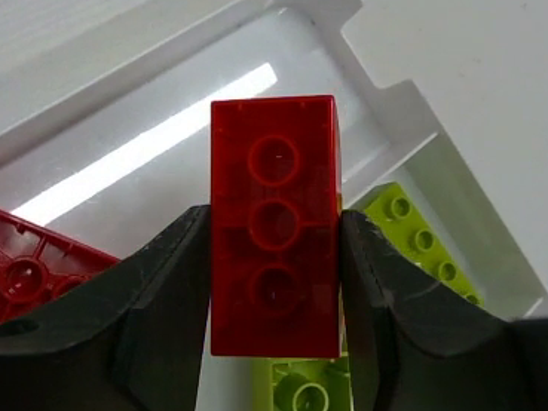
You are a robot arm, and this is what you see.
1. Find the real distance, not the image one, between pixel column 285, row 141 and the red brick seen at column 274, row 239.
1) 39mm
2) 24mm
2
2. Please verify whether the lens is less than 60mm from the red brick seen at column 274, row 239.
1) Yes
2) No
2
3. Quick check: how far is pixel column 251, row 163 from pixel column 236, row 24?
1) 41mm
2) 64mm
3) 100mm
3
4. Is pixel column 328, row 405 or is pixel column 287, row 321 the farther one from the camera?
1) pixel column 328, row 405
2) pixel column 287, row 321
1
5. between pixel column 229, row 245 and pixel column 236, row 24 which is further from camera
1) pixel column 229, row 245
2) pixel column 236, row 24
2
